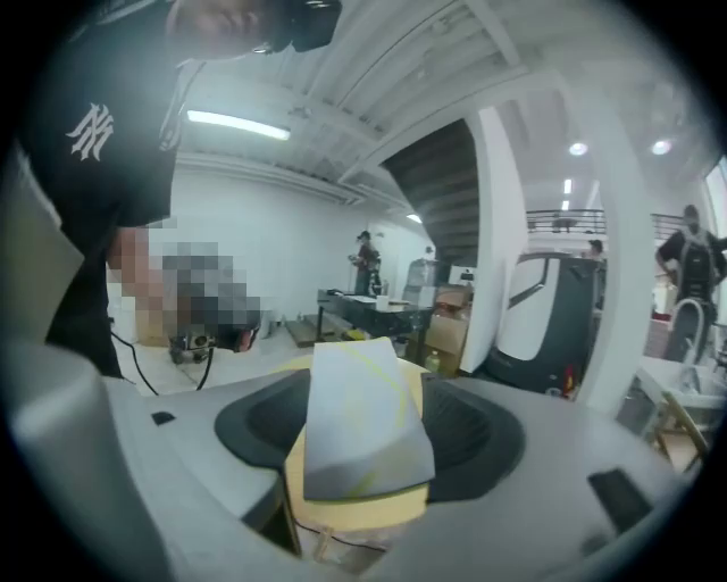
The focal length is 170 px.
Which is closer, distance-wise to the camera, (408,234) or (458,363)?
(458,363)

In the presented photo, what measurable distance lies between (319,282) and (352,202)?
1.66 m

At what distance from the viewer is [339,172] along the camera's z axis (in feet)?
8.12

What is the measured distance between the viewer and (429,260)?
2246 millimetres

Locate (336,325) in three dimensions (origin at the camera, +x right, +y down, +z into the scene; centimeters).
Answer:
(-37.5, 55.6, 266.4)

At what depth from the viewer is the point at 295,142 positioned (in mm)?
1763

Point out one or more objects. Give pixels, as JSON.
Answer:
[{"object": "box", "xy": [357, 427]}]

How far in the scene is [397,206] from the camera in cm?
323.0

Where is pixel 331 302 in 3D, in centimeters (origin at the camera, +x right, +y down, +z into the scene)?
(-23.8, 10.2, 137.4)

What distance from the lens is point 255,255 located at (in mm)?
2473

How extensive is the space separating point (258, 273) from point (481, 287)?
2893mm

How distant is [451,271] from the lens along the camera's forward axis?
6.156 feet

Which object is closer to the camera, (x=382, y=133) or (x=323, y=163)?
(x=382, y=133)

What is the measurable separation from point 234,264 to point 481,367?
3315 mm

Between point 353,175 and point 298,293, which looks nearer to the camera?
point 353,175

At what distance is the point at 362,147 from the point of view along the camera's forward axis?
1.95 meters

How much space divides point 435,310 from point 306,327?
1.97m

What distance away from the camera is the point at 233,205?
218.1cm
